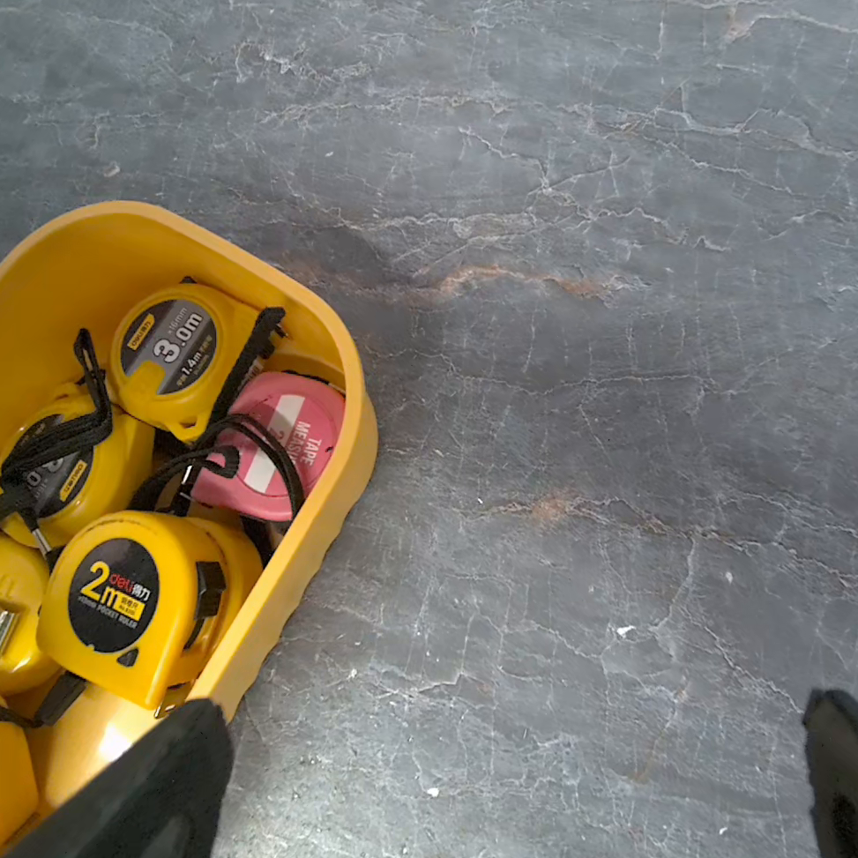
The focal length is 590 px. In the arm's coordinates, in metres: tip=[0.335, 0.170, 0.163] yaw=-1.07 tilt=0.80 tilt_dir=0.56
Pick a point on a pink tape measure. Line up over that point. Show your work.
Pink tape measure: at (289, 405)
Spot straight below the gripper: (534, 676)
Gap right in the picture ≈ -0.104 m
Gap up in the picture ≈ 0.099 m
Picture right, in the arm's axes = (cos(yaw), sin(yaw)) = (cos(-1.07), sin(-1.07)) = (0.480, -0.877)
Picture up, in the arm's axes = (-sin(yaw), cos(yaw)) = (0.877, 0.480)
Move = gap right × picture right + gap up × picture up = -0.104 × (0.480, -0.877) + 0.099 × (0.877, 0.480) = (0.037, 0.139) m
Target = tip + move = (0.335, 0.170) + (0.037, 0.139) = (0.372, 0.309) m
Length of the move = √(0.037² + 0.139²) = 0.144 m
Lined up already (within 0.02 m)? 0.144 ≥ 0.02, so no
